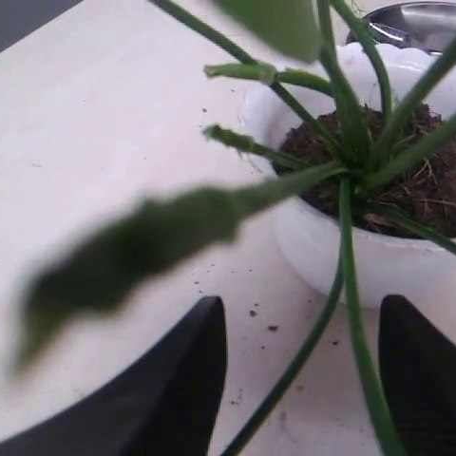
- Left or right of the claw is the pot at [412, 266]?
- Right.
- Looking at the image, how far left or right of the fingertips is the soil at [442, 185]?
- 5.9 cm to the right.
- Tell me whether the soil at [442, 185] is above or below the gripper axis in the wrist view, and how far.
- 1.1 cm up.
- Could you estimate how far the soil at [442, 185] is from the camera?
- 19.6 cm.
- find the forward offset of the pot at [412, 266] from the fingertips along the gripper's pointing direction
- 4.9 cm.
